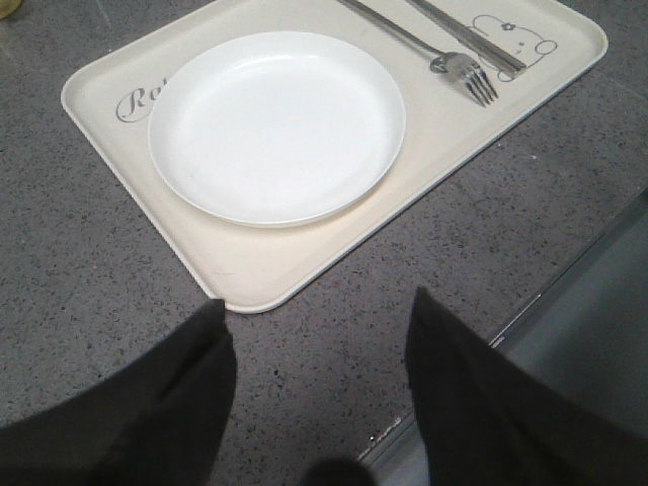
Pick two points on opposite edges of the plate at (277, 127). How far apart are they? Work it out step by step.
Real size ≈ 18.3 cm
Edge pixels: (149, 129), (404, 129)
Apparent size = 404 − 149 = 255 px
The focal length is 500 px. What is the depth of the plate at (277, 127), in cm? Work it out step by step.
Depth = focal length × real size ÷ apparent size = 500 × 18.3 ÷ 255 = 35.9 cm
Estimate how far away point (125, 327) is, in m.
0.297
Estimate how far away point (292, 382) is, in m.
0.275
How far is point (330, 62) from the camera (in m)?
0.405
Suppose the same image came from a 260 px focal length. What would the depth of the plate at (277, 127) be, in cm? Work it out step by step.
Depth = focal length × real size ÷ apparent size = 260 × 18.3 ÷ 255 = 18.7 cm
